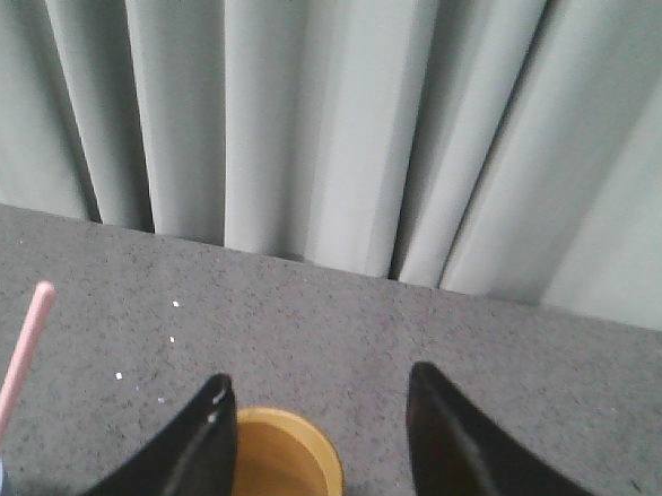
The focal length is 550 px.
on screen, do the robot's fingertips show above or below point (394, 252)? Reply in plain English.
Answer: In the 2D image, the robot's fingertips are below point (394, 252).
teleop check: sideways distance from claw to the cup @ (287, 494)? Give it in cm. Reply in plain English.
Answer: Looks like 2.1 cm left.
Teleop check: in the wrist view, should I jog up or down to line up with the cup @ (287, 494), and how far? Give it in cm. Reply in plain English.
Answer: 16.5 cm down relative to the gripper axis.
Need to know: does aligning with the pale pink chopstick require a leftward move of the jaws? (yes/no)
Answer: Yes.
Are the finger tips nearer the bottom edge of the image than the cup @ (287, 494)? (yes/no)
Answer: No.
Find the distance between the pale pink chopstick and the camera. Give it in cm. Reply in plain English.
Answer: Around 24.1 cm.
